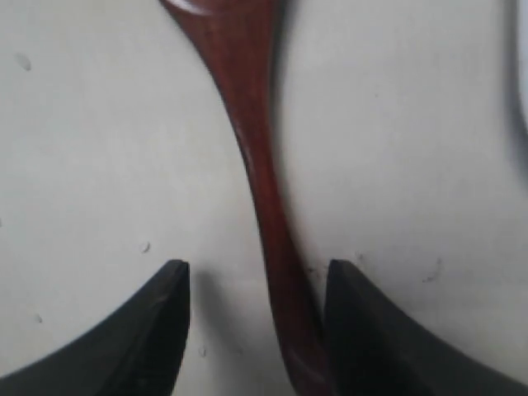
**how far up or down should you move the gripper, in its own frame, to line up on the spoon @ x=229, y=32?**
7.1 centimetres up.

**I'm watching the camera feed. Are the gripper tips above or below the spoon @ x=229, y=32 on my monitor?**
Below.

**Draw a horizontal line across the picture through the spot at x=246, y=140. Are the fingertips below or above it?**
Below.

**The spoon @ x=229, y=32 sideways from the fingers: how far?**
0.7 centimetres left.

